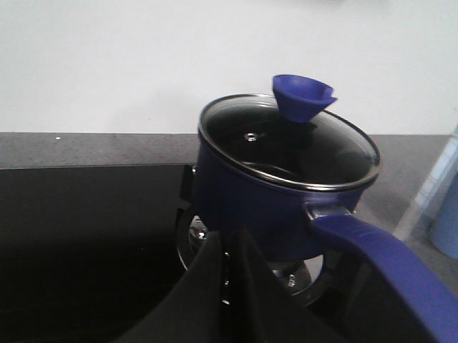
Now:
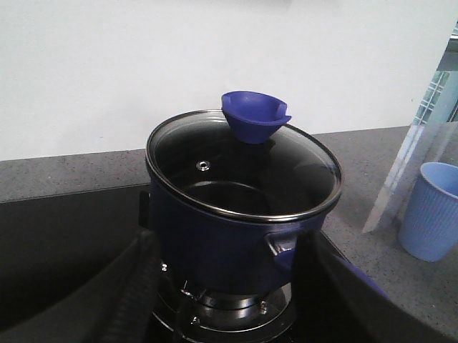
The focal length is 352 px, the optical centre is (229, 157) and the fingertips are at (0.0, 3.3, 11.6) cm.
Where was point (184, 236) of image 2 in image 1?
[227, 198]
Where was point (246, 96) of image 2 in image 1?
[294, 79]
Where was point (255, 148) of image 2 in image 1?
[298, 127]
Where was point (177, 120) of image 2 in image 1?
[228, 100]
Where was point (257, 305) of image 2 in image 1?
[286, 277]
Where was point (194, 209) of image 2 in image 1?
[240, 172]
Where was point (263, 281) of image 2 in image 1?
[297, 247]
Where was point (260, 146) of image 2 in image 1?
[303, 126]
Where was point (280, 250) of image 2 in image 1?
[317, 216]
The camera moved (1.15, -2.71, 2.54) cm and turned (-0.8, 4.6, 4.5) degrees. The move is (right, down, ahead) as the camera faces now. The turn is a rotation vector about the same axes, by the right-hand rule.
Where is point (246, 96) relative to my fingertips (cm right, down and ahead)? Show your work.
Same point in image 1: (294, 79)
Lens distortion: small
Without the rotation = (294, 79) rotated by (0.8, -4.6, -4.5) degrees = (259, 71)
Disparity in y = 71 − 96 = -25 px
Pixels from centre = 71 − 157 = -86 px
Depth = (focal length × move down − pixels from centre × move ahead) ÷ disparity = (352 × (-2.71) − (-86) × 2.54) ÷ (-25) = (-953.92 − (-218.44)) ÷ (-25) = -735.48 ÷ (-25) = 29.4 cm
Right of the camera = (x − centre x) × depth ÷ focal length = (246 − 229) × 29.4 ÷ 352 = 1.4 cm
Down from the camera = (y − centre y) × depth ÷ focal length = (96 − 157) × 29.4 ÷ 352 = -5.1 cm
Offset = (right, down, depth) − fingertips = (1.4, -5.1, 29.4) − (0.0, 3.3, 11.6) = (1.4, -8.4, 17.8) cm
Between the fingers? no
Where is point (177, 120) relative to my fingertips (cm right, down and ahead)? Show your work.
Same point in image 1: (228, 100)
Lens distortion: small
Without the rotation = (228, 100) rotated by (0.8, -4.6, -4.5) degrees = (195, 96)
Disparity in y = 96 − 120 = -24 px
Pixels from centre = 96 − 157 = -61 px
Depth = (focal length × move down − pixels from centre × move ahead) ÷ disparity = (352 × (-2.71) − (-61) × 2.54) ÷ (-24) = (-953.92 − (-154.94)) ÷ (-24) = -798.98 ÷ (-24) = 33.3 cm
Right of the camera = (x − centre x) × depth ÷ focal length = (177 − 229) × 33.3 ÷ 352 = -4.9 cm
Down from the camera = (y − centre y) × depth ÷ focal length = (120 − 157) × 33.3 ÷ 352 = -3.5 cm
Offset = (right, down, depth) − fingertips = (-4.9, -3.5, 33.3) − (0.0, 3.3, 11.6) = (-4.9, -6.8, 21.7) cm
Between the fingers? no
